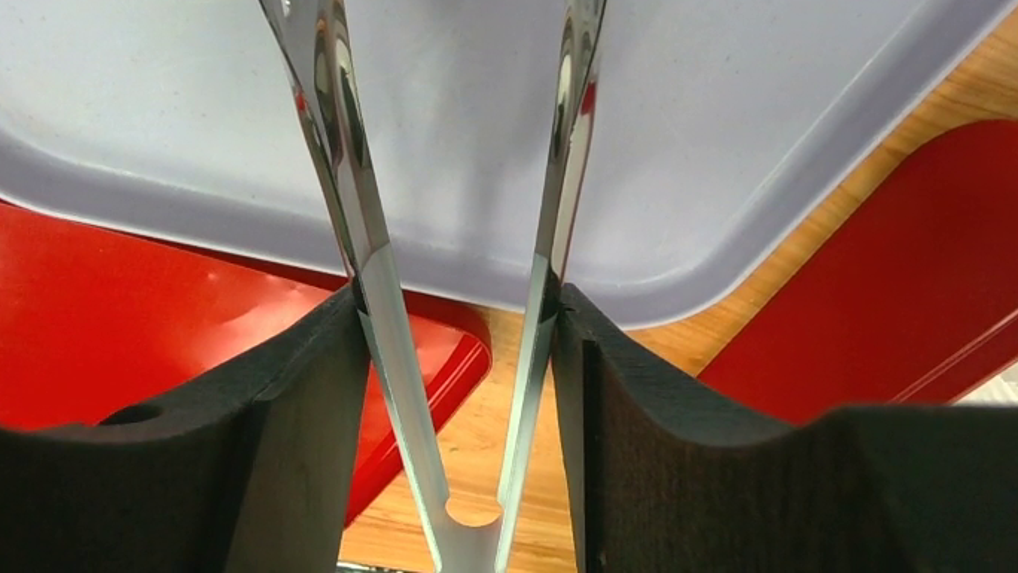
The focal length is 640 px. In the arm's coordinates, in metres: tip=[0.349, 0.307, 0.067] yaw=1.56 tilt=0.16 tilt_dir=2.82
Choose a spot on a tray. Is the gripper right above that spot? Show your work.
Tray: at (73, 60)
Where the gripper would land: (459, 190)
Error right in the picture ≈ -0.086 m
Error up in the picture ≈ 0.043 m
Picture right, in the arm's axes = (cos(yaw), sin(yaw)) = (cos(1.56), sin(1.56)) = (0.011, 1.000)
Picture up, in the arm's axes = (-sin(yaw), cos(yaw)) = (-1.000, 0.011)
Move = error right * picture right + error up * picture up = -0.086 * (0.011, 1.000) + 0.043 * (-1.000, 0.011) = (-0.044, -0.086) m
Goal = tip + move = (0.349, 0.307) + (-0.044, -0.086) = (0.305, 0.221) m
Length of the move = sqrt((-0.044)^2 + (-0.086)^2) = 0.097 m
Lined up (within 0.02 m)? 0.097 >= 0.02, so no
